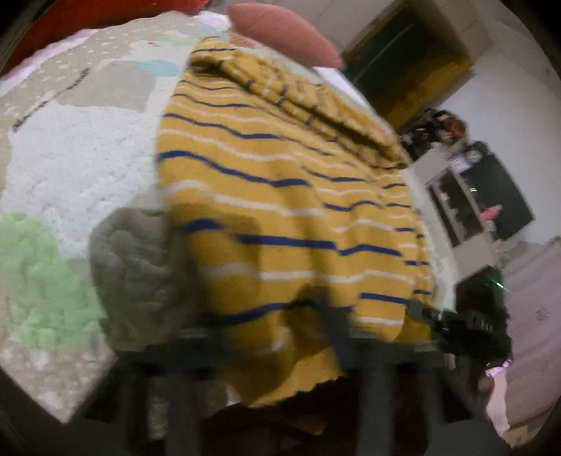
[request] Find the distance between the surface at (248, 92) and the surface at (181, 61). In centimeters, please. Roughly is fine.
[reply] About 13 cm.
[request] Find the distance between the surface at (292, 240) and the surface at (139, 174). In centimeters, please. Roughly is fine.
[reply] About 10 cm.
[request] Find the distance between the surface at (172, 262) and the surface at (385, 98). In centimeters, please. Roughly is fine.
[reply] About 339 cm.
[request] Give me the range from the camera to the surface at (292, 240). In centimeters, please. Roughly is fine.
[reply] About 12 cm.
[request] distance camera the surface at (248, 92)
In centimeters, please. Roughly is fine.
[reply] About 20 cm.
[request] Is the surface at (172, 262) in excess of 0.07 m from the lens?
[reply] Yes.
